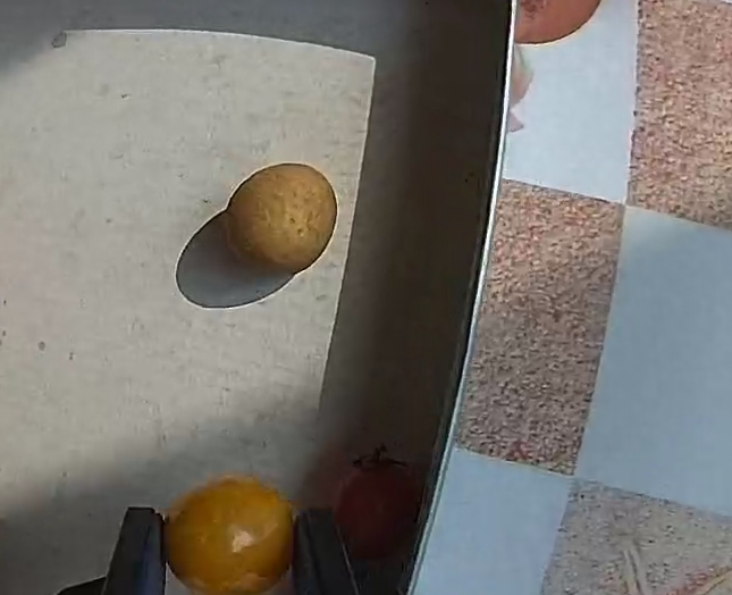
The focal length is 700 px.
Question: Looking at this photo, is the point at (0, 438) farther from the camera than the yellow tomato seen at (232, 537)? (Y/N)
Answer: Y

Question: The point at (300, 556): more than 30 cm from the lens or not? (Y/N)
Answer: N

